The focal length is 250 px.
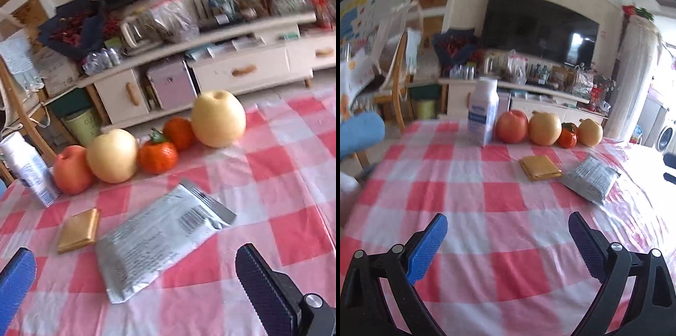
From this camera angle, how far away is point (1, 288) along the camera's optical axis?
6.8 cm

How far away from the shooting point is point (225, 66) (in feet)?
4.048

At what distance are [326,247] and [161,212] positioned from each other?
0.560ft

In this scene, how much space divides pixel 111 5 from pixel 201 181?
4.658 ft

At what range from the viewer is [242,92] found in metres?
1.322

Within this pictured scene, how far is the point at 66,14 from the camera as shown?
1232 mm

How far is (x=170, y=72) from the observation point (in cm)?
124.3

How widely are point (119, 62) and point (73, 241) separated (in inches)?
46.71

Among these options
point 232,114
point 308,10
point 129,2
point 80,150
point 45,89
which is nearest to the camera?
point 232,114

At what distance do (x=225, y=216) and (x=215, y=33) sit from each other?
1.193m

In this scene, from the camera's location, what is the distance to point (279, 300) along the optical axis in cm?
7.1

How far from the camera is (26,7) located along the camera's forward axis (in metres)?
1.230

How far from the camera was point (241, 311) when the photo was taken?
0.171 m

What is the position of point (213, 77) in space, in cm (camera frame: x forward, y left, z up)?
(127.0, -25.3, 48.2)

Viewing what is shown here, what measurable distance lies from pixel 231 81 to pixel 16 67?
1179mm

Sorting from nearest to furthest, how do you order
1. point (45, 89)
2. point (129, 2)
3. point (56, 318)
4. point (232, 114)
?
point (56, 318), point (232, 114), point (129, 2), point (45, 89)

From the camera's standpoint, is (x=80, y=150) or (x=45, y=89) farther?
(x=45, y=89)

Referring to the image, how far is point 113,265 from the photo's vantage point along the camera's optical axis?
0.236 metres

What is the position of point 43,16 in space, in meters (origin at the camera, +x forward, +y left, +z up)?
(1.287, 0.785, 1.032)

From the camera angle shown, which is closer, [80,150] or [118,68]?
[80,150]

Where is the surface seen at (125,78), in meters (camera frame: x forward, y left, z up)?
(1.296, 0.223, 0.493)

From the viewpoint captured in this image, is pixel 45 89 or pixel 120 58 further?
pixel 45 89

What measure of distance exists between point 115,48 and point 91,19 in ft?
0.727
